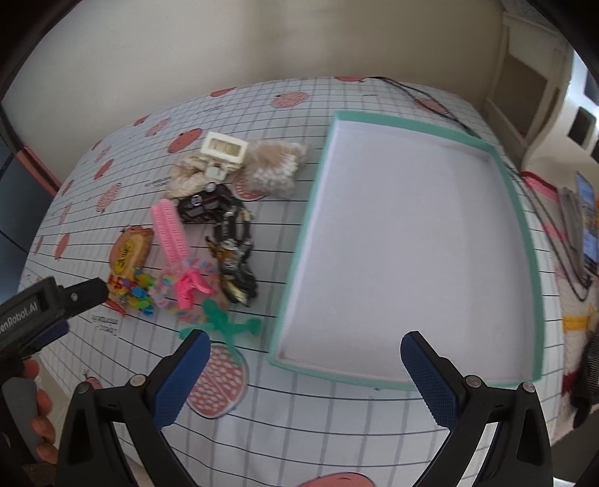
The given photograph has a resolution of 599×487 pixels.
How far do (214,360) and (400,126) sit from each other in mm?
337

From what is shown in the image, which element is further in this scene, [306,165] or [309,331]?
[306,165]

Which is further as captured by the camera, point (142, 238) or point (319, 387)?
point (142, 238)

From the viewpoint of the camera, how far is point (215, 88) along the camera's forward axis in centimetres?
45.9

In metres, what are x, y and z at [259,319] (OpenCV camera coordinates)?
(-0.034, 0.043, 0.172)

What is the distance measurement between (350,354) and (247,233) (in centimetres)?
12.6

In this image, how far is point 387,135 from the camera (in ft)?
0.839

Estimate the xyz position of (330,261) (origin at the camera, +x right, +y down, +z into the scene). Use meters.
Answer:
(0.023, -0.002, 0.194)

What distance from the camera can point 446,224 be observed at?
0.194 meters

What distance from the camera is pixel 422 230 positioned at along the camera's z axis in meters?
0.195

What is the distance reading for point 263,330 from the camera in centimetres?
17.9

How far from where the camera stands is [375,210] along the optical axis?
0.210 m

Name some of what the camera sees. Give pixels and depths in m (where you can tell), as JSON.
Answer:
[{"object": "cotton swab bag", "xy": [273, 169], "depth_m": 0.219}, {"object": "teal-rimmed white tray", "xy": [518, 212]}, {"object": "green toy", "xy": [225, 326], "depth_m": 0.170}, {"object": "cream clip", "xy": [224, 148], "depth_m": 0.229}, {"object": "black cable", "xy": [423, 97]}]

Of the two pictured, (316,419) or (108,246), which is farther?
(108,246)

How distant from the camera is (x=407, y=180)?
22.2 cm

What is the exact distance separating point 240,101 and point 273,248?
36.4 centimetres

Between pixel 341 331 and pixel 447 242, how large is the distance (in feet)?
0.424

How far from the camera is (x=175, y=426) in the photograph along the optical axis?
14.7cm
